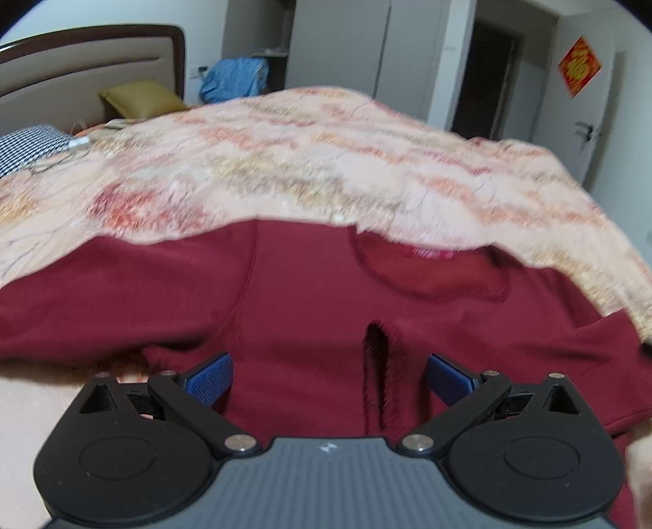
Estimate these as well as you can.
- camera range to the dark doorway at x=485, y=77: 286.7cm.
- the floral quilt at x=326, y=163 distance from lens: 50.4cm.
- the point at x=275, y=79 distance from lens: 237.1cm.
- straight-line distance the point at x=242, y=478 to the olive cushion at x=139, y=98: 163.7cm.
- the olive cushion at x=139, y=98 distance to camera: 104.5cm.
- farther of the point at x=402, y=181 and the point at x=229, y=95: The point at x=229, y=95.
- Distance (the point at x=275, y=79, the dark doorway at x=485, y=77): 269.4cm.
